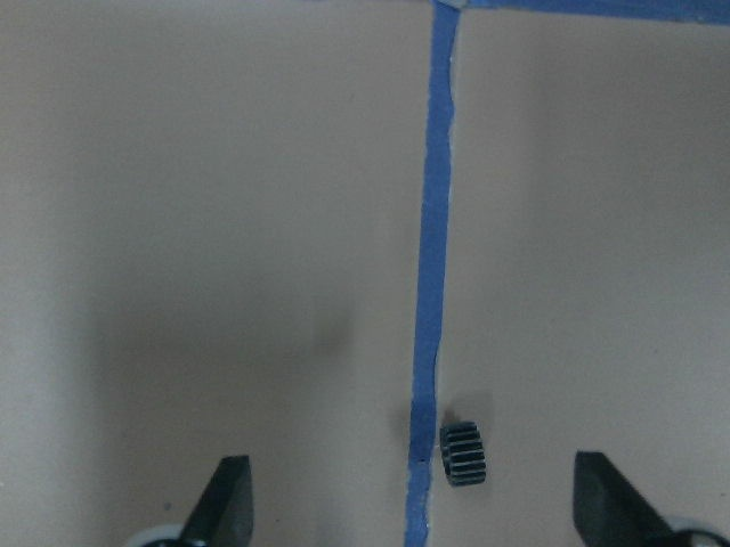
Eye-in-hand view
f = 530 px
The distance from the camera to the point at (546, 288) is 197 mm.
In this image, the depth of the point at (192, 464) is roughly 196 mm.
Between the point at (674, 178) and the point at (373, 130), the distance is 113 mm.
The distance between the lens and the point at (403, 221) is 191 mm.
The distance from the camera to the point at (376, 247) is 191 mm.
